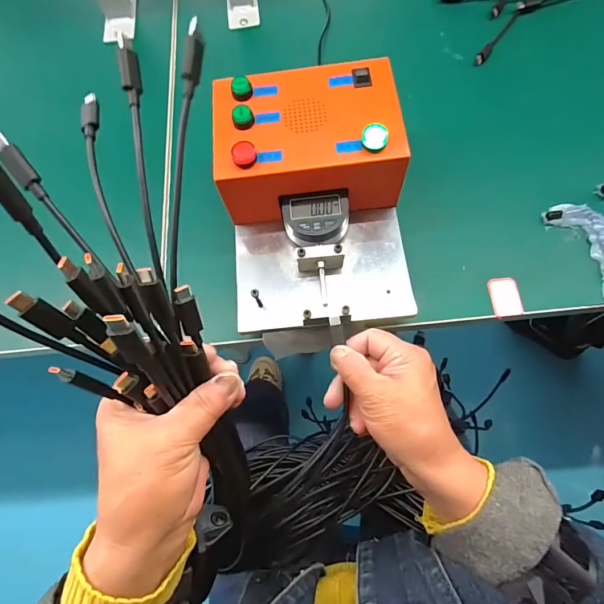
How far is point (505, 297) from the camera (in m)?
0.32
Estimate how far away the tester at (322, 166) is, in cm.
31.0
